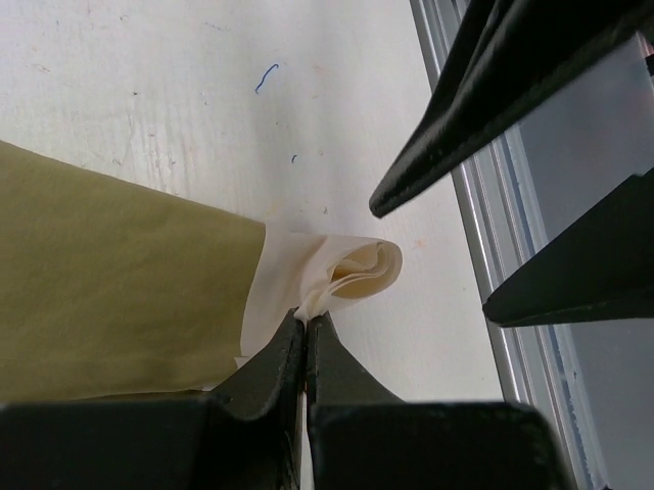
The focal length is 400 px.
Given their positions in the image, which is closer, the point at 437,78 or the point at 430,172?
the point at 430,172

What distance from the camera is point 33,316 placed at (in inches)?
4.76

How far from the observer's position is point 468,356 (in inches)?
9.94

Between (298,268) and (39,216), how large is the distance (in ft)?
0.308

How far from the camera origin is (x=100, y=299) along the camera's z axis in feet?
0.434

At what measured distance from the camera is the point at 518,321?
0.375 feet

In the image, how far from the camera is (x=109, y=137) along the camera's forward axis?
0.156 m

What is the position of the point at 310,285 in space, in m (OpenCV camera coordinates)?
(-0.008, 0.013, 0.143)

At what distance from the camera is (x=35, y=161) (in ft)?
0.440

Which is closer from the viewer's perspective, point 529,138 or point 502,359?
point 502,359

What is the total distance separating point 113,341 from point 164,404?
11.6cm

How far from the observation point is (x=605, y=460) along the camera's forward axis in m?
0.320

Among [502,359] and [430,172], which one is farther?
[502,359]

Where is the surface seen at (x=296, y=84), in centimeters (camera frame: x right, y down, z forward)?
(-2.0, -8.9, 21.6)

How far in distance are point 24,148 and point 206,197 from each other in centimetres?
6.6

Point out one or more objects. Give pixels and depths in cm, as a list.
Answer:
- underwear [123, 276]: 13.7 cm

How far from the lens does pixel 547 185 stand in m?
0.349

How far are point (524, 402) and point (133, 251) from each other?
10.31 inches
